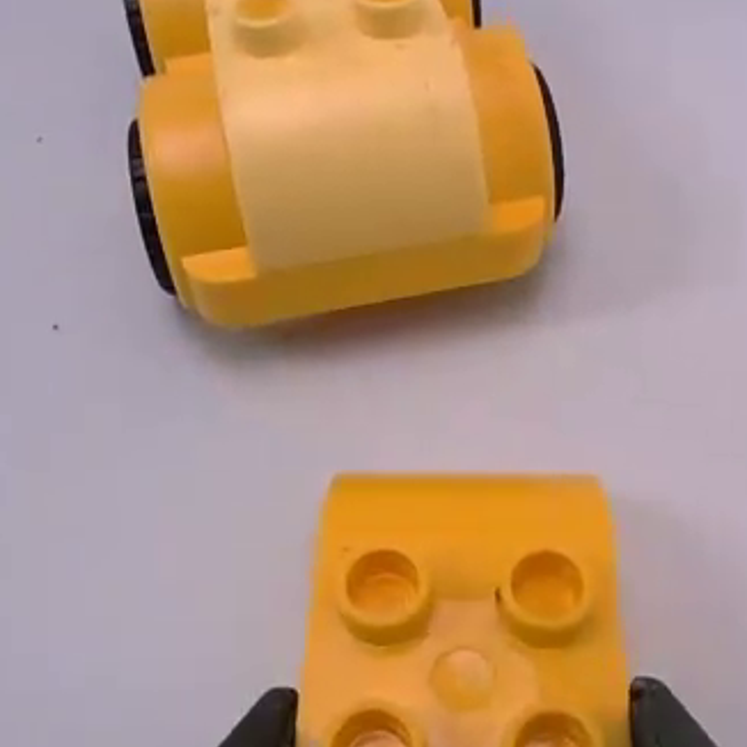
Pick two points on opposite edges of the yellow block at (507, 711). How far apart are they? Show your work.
Actual size ≈ 3.1 cm
Endpoints: (301, 711), (626, 711)
Size in pixels = 626 - 301 = 325 px
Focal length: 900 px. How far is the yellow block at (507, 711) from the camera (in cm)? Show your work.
Distance = focal length × actual size / size in pixels = 900 × 3.1 / 325 = 8.6 cm
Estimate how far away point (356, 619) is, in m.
0.087
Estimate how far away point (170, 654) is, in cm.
11.1
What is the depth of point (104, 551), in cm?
11.9
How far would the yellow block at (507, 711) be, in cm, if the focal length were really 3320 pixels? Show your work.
Distance = focal length × actual size / size in pixels = 3320 × 3.1 / 325 = 31.7 cm
